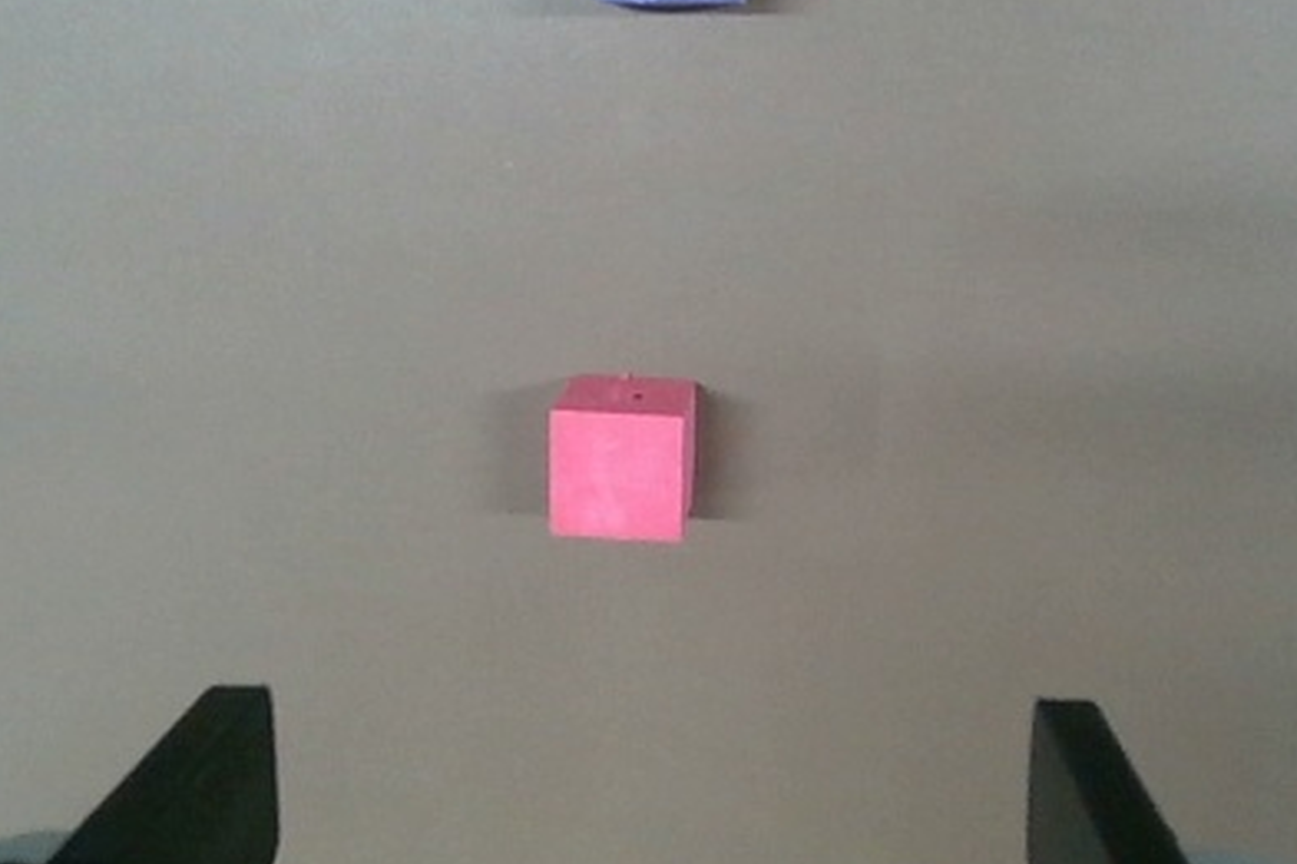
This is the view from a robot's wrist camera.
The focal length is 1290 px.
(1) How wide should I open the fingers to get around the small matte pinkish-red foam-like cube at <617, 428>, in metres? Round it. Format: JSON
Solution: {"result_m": 0.06}
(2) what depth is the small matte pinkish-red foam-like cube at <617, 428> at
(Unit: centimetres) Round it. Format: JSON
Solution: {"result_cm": 57}
